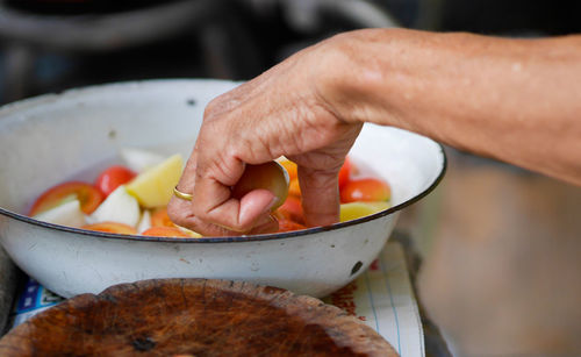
Checking: how far is the red tomato at [64, 192] from my camera right now?

Around 24.6 inches

Distance of the point at [173, 147] from camera < 10 inches? Yes or no?

No

Range to the point at [529, 73]?

Around 16.5 inches

Work out how far the point at [93, 155] is from the red tomato at [64, 192].

Around 1.6 inches

Depth of the point at [93, 155] from the viewer?

Around 25.8 inches

